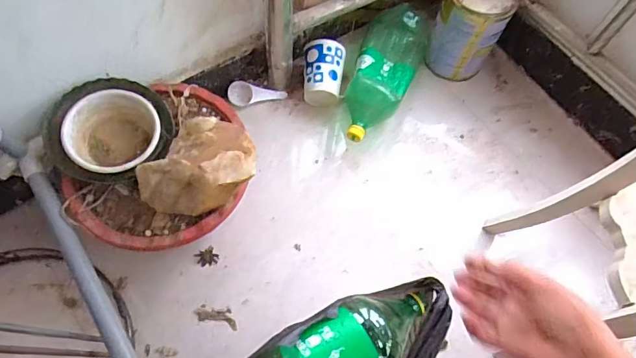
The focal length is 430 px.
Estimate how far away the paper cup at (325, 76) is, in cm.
84.9
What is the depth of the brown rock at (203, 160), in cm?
57.8
